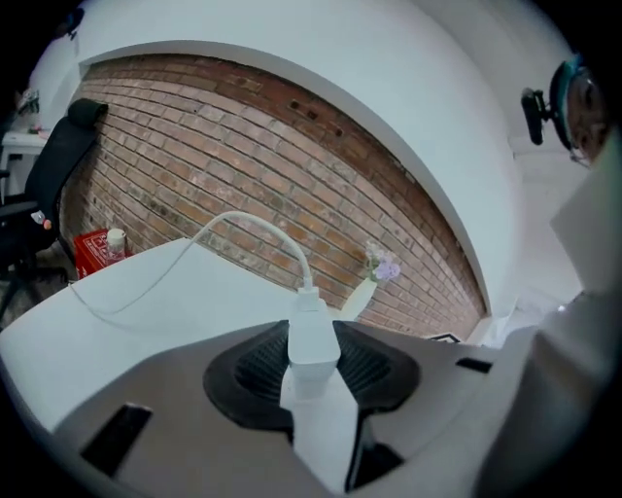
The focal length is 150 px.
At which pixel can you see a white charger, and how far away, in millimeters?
<313, 340>, 86mm
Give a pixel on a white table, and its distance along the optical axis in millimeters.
<175, 282>, 275mm
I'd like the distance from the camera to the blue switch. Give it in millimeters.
I don't see the blue switch anywhere in the frame.
